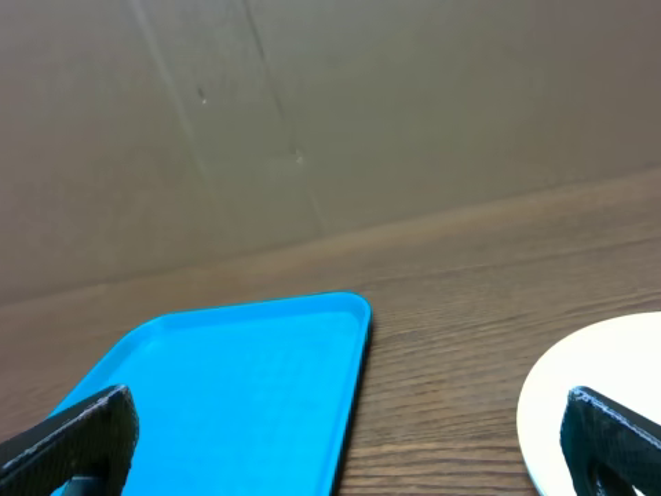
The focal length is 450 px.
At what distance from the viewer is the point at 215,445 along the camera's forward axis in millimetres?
345

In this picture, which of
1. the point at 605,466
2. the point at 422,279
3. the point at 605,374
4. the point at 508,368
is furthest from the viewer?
the point at 422,279

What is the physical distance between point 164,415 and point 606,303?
0.385m

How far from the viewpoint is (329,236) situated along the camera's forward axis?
648 mm

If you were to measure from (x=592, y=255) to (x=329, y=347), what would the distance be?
264mm

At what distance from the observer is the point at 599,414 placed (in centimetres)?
7.9

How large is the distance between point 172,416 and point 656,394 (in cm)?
36.3

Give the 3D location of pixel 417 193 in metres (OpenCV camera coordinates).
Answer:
(0.120, -0.074, 0.604)

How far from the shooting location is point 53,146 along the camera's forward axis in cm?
67.0

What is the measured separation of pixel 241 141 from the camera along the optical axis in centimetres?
61.6

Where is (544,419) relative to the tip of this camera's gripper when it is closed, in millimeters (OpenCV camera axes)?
(123, 67, 163)

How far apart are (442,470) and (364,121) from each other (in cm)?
42.8

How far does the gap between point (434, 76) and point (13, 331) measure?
0.712 meters

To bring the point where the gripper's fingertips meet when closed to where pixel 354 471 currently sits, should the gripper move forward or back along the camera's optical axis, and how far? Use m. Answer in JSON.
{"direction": "forward", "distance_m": 0.195}

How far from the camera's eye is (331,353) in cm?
40.1

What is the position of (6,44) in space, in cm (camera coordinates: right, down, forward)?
(-43.6, -27.4, 61.2)

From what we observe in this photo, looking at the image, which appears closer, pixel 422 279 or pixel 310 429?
pixel 310 429

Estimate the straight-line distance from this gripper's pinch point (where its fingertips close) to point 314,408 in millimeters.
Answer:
268

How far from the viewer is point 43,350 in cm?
59.8

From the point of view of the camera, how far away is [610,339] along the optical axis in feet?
0.944

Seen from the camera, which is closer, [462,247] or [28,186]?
[462,247]

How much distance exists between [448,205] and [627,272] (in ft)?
0.852

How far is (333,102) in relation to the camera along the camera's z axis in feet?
1.872

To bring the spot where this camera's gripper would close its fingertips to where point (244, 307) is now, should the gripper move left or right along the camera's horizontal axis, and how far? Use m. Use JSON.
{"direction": "left", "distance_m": 0.098}

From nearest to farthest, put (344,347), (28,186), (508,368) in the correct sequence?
(508,368), (344,347), (28,186)

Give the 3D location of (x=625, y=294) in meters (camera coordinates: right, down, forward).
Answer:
(0.242, 0.038, 0.354)

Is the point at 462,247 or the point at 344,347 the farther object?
the point at 462,247
